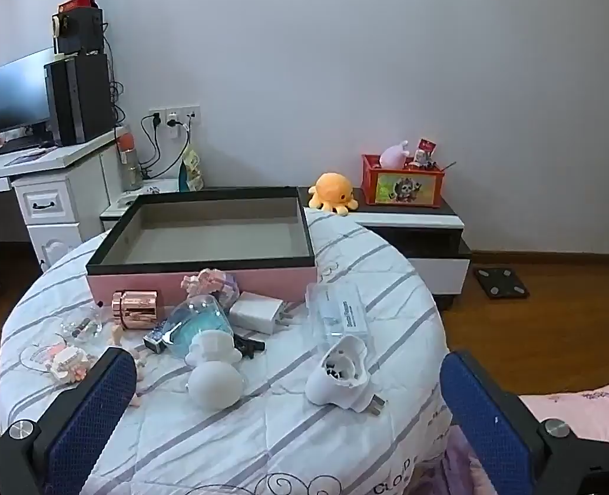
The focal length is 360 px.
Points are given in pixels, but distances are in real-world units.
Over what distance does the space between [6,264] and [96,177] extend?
1185 millimetres

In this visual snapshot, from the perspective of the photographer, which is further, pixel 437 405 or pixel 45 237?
pixel 45 237

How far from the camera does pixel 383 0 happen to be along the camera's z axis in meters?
1.276

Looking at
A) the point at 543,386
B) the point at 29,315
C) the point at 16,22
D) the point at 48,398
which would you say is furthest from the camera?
the point at 16,22

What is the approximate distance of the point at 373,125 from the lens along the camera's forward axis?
154.7 centimetres

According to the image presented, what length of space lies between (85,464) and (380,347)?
0.325 meters

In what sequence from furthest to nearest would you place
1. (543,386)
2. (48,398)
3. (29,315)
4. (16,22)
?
(16,22) → (543,386) → (29,315) → (48,398)

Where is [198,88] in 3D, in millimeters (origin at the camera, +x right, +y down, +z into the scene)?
(-463, -708, 1458)

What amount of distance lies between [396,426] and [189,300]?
0.249 m

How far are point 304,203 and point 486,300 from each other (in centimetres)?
97.0

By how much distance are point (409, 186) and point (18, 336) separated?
4.632 ft

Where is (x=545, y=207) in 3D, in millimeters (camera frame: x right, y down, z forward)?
(1359, -227, 1709)

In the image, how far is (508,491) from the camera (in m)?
0.062

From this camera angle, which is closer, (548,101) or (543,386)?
(543,386)

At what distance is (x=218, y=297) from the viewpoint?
0.389 meters

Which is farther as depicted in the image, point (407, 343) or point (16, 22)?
point (16, 22)

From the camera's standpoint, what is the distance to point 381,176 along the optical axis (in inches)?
56.50

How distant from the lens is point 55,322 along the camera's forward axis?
1.201 ft

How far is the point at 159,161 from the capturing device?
159.6cm

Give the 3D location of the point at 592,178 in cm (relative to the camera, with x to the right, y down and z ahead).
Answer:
(170.5, -40.6, 161.2)

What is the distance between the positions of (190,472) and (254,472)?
50 mm

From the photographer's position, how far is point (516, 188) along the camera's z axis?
5.477ft

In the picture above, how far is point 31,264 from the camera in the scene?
5.719 feet
